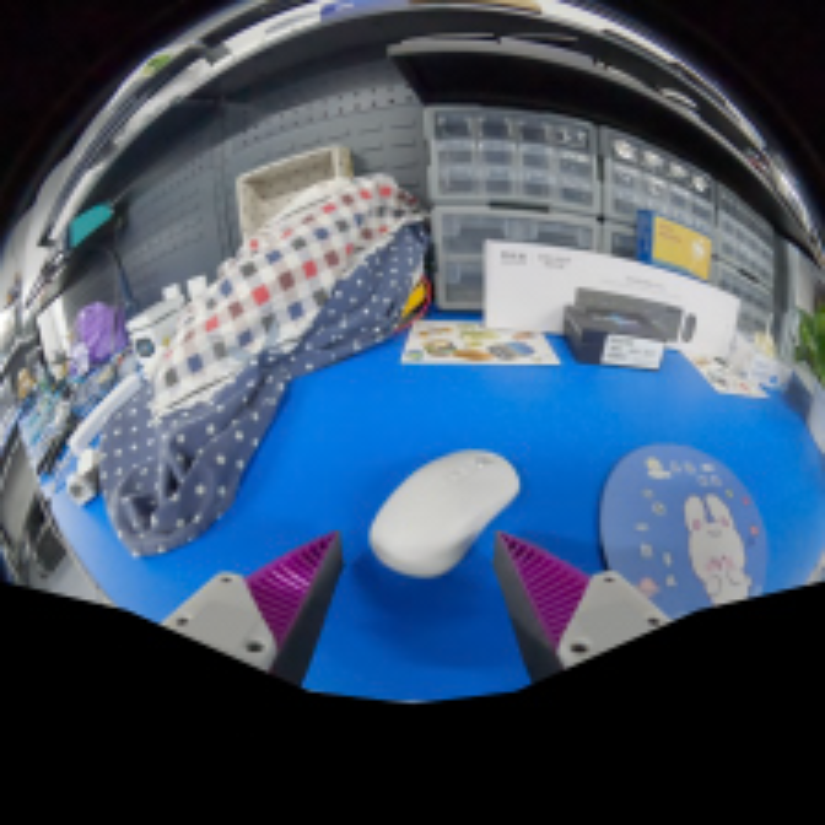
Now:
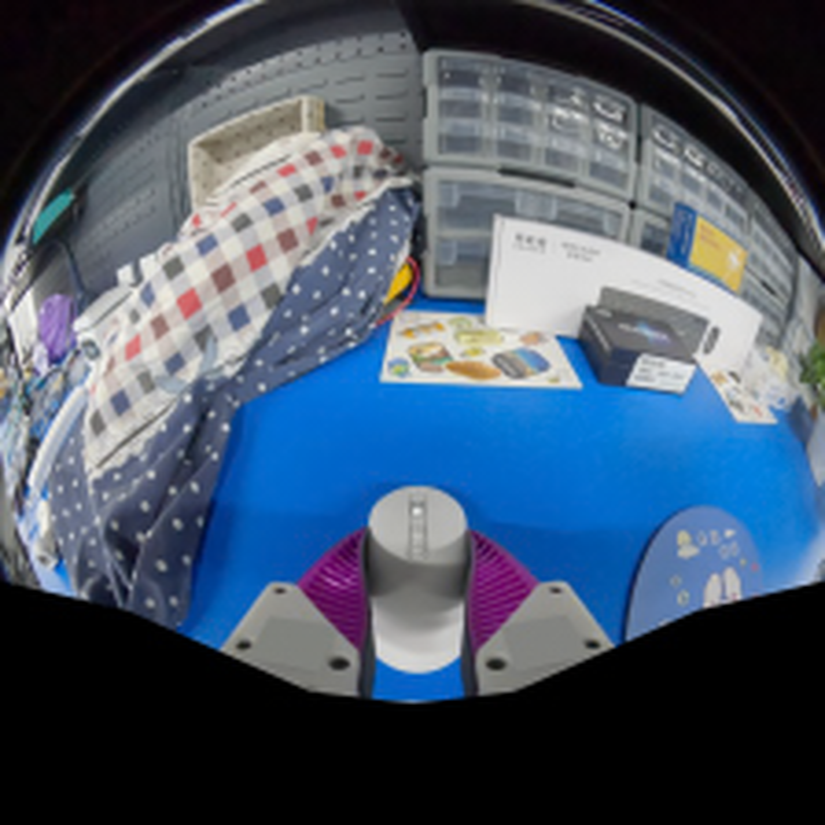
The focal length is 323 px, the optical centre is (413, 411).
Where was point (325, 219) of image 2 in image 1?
[359, 246]
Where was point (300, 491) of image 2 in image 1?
[336, 425]
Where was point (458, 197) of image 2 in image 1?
[458, 228]
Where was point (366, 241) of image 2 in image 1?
[389, 263]
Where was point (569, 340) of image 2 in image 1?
[554, 336]
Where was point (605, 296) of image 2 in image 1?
[580, 295]
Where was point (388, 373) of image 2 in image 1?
[406, 358]
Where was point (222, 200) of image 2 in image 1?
[274, 229]
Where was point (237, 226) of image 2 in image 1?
[295, 246]
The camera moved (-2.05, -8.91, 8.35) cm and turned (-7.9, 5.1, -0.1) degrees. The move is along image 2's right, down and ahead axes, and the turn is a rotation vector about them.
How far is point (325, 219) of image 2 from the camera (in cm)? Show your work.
Same point in image 1: (359, 246)
Lens distortion: too large to triangulate
Estimated depth ≈ 28.6 cm
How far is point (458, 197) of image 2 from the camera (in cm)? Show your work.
Same point in image 1: (458, 228)
Lens distortion: too large to triangulate
Estimated depth ≈ 32.9 cm
